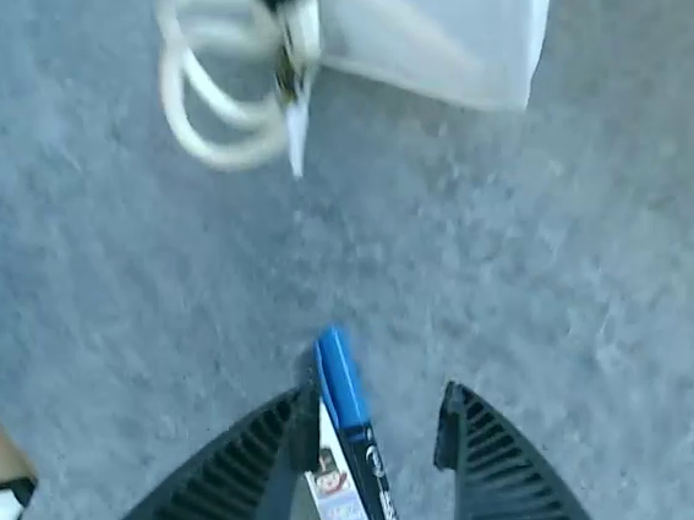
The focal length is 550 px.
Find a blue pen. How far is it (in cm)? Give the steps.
Position in the image: (342, 390)
Endpoints: (349, 463), (379, 454)
Size in pixels = sqrt((379 - 349)^2 + (463 - 454)^2) = 31 px
Real size: about 1.2 cm
Distance = focal length * real size / size in pixels = 550 * 1.2 / 31 = 21.3 cm
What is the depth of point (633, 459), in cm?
22.3
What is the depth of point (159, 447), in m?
0.222
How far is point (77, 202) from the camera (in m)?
0.249
